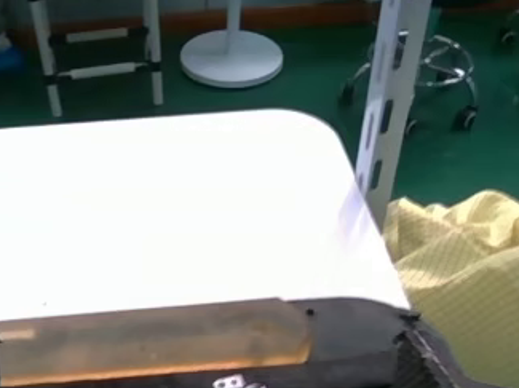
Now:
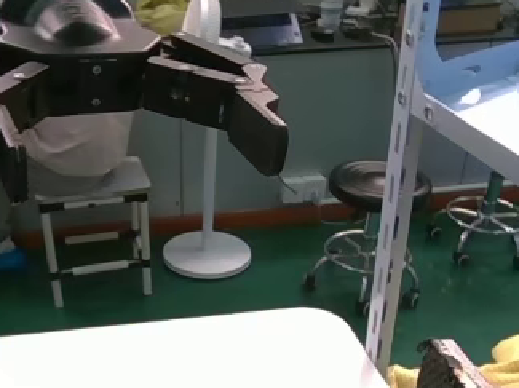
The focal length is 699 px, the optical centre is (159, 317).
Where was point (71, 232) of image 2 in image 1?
[72, 28]
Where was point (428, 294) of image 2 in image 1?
[488, 113]
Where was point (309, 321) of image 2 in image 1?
[279, 130]
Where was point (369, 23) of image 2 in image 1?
out of view
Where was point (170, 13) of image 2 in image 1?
out of view
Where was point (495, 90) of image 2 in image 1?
out of view
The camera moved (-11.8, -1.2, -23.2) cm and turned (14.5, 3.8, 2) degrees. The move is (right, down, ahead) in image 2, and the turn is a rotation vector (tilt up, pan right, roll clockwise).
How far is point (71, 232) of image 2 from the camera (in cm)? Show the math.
Same point in image 1: (72, 28)
Lens distortion: small
With the camera's turn undone = (72, 28) rotated by (-14.5, -3.8, -2) degrees = (25, 221)
Disparity in x = 25 − 71 = -46 px
Pixels from centre = 25 − 159 = -134 px
Depth = (focal length × move right − pixels from centre × move ahead) / disparity = (699 × (-11.8) − (-134) × (-23.2)) / (-46) = (-8248.2 − 3108.8) / (-46) = -11357 / (-46) = 246.9 cm
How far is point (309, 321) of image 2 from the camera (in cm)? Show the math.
Same point in image 1: (279, 130)
Lens distortion: small
With the camera's turn undone = (279, 130) rotated by (-14.5, -3.8, -2) degrees = (225, 309)
Disparity in x = 225 − 309 = -84 px
Pixels from centre = 225 − 159 = 66 px
Depth = (focal length × move right − pixels from centre × move ahead) / disparity = (699 × (-11.8) − 66 × (-23.2)) / (-84) = (-8248.2 − (-1531.2)) / (-84) = -6717 / (-84) = 80.0 cm
